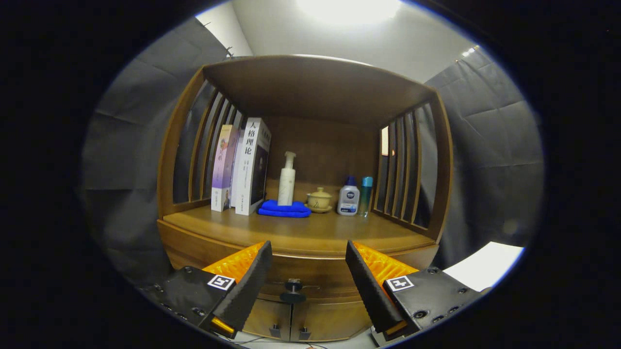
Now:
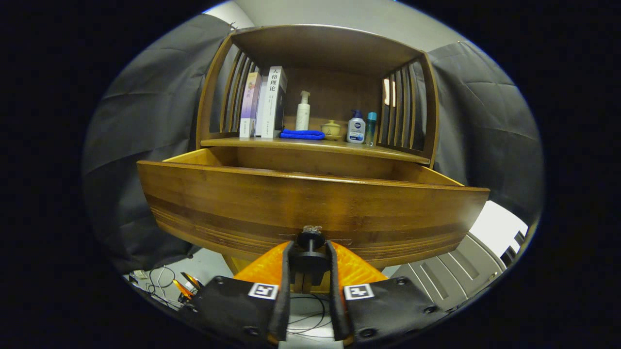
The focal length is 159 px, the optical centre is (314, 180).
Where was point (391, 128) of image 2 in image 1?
[389, 194]
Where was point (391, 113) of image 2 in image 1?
[390, 173]
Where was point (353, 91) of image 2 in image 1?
[345, 149]
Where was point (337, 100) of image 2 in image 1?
[328, 160]
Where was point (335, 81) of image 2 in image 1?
[325, 136]
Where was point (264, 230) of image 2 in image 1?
out of view
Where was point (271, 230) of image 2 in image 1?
out of view
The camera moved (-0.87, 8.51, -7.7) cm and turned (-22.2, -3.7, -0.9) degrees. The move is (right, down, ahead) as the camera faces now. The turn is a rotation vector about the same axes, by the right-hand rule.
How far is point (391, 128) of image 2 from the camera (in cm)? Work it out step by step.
Same point in image 1: (389, 194)
Lens distortion: too large to triangulate
Estimated depth ≈ 48.9 cm
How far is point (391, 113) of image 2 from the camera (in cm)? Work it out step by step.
Same point in image 1: (390, 173)
Lens distortion: too large to triangulate
Estimated depth ≈ 46.9 cm
